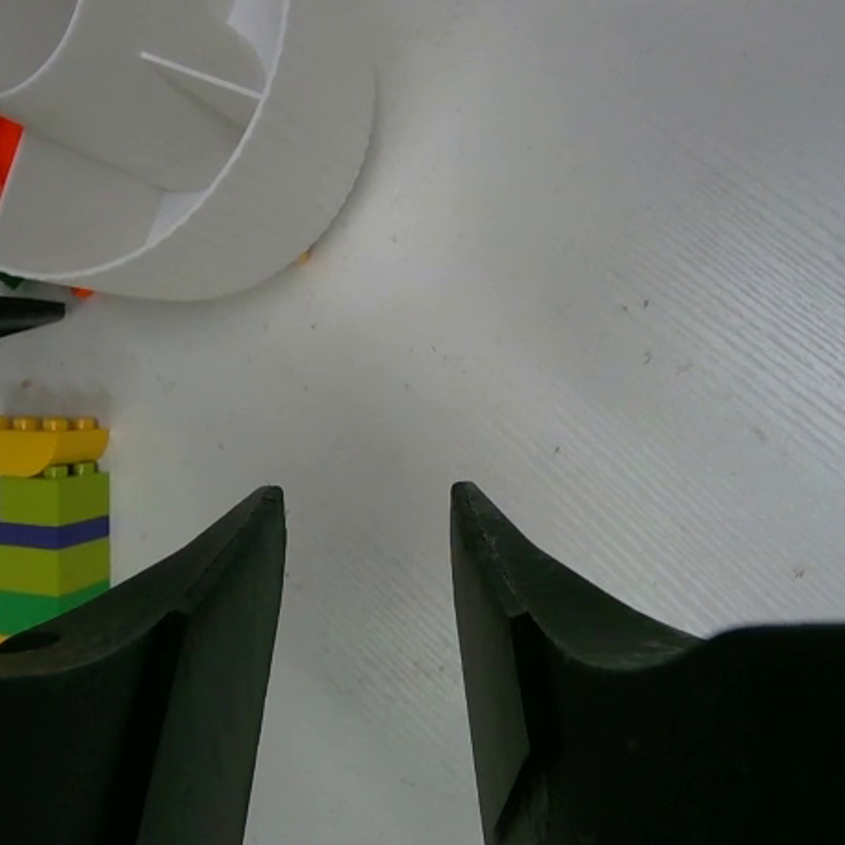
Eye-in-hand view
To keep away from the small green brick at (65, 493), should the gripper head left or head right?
right
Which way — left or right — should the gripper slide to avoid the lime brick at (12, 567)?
right
